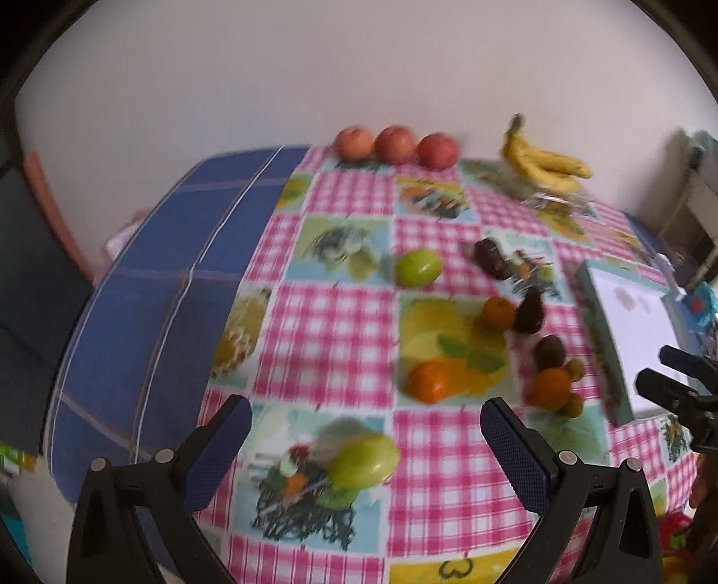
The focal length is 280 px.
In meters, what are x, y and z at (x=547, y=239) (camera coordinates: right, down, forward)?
(0.276, -0.115, 0.336)

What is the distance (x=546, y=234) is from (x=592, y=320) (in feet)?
0.502

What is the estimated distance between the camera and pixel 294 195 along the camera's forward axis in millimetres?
373

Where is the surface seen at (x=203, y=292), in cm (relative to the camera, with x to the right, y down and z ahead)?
(-18.3, -2.7, 27.7)

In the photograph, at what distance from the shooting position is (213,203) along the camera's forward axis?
379mm

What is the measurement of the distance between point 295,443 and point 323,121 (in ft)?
1.820

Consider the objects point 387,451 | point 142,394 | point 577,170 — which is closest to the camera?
point 387,451

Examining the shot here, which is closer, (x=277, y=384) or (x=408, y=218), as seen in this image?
(x=277, y=384)

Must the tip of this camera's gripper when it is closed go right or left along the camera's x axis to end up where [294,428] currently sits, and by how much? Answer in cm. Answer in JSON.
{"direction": "left", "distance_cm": 5.5}

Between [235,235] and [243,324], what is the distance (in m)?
0.147

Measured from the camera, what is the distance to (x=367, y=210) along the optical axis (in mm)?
353

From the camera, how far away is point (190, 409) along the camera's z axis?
20.4 cm

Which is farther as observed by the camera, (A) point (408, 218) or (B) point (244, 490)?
(A) point (408, 218)

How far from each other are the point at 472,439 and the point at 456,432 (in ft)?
0.053

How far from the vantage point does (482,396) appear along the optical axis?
0.220 m

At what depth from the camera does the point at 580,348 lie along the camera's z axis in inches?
9.62

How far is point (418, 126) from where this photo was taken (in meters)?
0.444

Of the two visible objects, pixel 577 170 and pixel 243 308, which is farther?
pixel 577 170

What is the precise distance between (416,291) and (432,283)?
2.3 cm

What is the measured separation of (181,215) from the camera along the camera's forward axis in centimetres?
36.6

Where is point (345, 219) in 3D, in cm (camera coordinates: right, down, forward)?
(-2.3, -12.5, 34.2)

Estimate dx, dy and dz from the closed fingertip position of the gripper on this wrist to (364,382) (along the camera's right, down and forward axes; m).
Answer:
(0.001, 0.021, 0.096)

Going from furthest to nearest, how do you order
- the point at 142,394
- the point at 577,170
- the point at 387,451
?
1. the point at 577,170
2. the point at 142,394
3. the point at 387,451

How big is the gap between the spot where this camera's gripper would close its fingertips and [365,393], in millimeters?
96

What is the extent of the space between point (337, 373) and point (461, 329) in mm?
126

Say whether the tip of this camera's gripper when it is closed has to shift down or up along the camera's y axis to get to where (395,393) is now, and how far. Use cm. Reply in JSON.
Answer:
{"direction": "down", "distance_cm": 2.9}

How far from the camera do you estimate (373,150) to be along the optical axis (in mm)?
429
